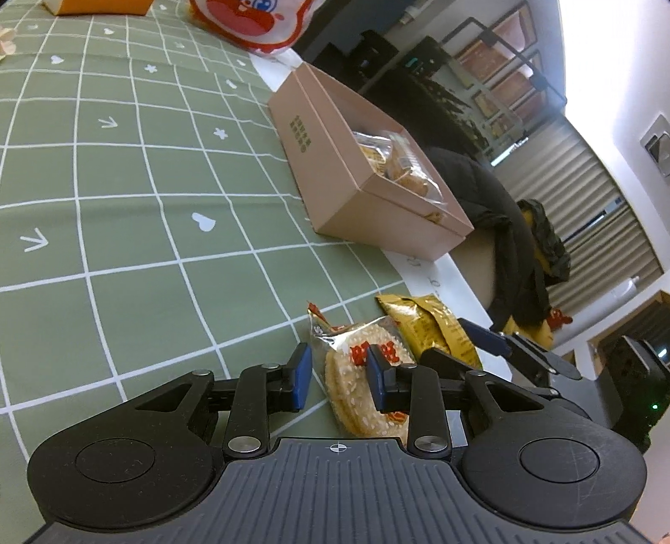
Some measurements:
Looking at this photo, what's the depth of the spot at 301,254?
(A) 8.5 inches
(B) 13.5 inches
Answer:
(A) 8.5 inches
Work out how far the spot at 516,367 is from the camera's viewpoint.
(A) 9.6 inches
(B) 5.7 inches
Answer:
(A) 9.6 inches
what is distance of the spot at 247,285 to the camera
(A) 4.6 inches
(B) 6.7 inches
(C) 9.8 inches
Answer:
(B) 6.7 inches
The spot at 178,352 nearer to the lens than the spot at 541,315?
(A) Yes
(B) No
Answer:
(A) Yes
What's the depth to the spot at 205,39?
(A) 7.3 inches
(B) 12.9 inches
Answer:
(B) 12.9 inches
Can you tell how far the spot at 414,119 is from the camera?
(A) 75.2 inches
(B) 163.1 inches
Answer:
(A) 75.2 inches
